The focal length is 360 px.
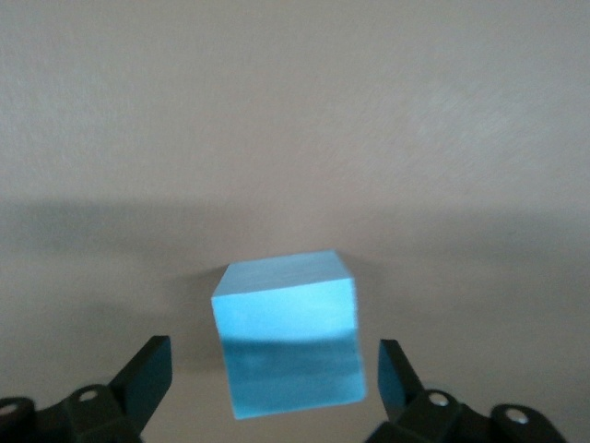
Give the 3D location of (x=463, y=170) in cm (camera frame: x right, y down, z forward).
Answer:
(9.3, -3.1, 20.1)

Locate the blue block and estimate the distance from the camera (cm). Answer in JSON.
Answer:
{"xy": [288, 333], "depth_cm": 14.8}

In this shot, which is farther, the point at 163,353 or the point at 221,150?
the point at 221,150

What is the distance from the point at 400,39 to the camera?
0.188 metres

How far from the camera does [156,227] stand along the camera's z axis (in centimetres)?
19.3

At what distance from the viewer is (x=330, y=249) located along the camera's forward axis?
203 mm

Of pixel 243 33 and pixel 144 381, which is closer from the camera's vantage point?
pixel 144 381

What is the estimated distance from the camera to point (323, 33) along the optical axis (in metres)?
0.185

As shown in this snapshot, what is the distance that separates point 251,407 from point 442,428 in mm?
85

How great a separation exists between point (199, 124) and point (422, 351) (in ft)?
0.596

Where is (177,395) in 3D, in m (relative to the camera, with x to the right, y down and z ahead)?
(-0.071, 0.099, 0.208)

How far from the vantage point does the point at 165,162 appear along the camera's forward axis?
18.9 centimetres

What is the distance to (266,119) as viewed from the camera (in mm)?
190

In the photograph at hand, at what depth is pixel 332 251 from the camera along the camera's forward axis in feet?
0.661

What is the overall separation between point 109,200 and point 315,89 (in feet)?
0.412

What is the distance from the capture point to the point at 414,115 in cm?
19.4

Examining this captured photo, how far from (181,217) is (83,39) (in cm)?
10.3

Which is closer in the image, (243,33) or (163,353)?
(163,353)
